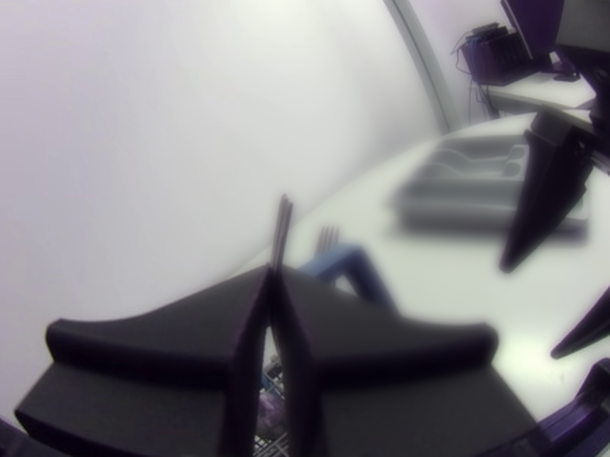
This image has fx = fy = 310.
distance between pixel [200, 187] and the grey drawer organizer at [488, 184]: 0.580 m.
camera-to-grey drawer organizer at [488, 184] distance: 0.439 m.
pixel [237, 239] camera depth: 0.716 m.
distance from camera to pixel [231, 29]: 0.655 m.
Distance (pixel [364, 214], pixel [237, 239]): 0.301 m.
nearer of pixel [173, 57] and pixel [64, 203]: Pixel [64, 203].
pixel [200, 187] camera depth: 0.654 m.
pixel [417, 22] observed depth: 0.702 m.
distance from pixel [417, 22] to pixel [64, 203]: 1.015 m.
